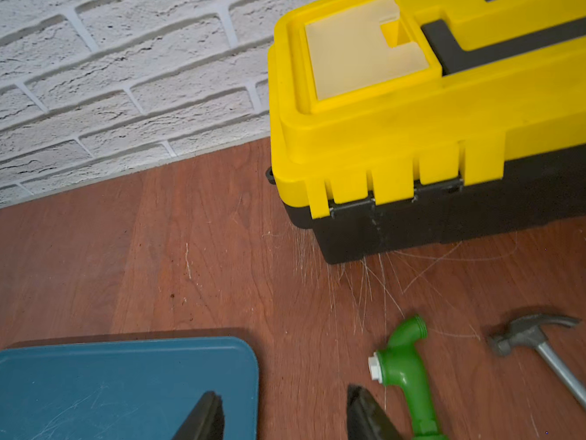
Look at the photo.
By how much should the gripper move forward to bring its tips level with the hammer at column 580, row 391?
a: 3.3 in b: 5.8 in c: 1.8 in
a
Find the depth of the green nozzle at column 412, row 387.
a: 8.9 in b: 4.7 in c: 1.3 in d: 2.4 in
a
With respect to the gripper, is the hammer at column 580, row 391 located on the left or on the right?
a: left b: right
b
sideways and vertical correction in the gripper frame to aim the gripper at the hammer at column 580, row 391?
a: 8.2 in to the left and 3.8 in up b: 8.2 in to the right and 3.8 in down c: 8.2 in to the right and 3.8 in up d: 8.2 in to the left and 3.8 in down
b
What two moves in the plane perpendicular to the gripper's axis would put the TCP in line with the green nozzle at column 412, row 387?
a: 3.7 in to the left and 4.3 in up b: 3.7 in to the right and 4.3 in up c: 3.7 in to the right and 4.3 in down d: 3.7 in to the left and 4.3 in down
c
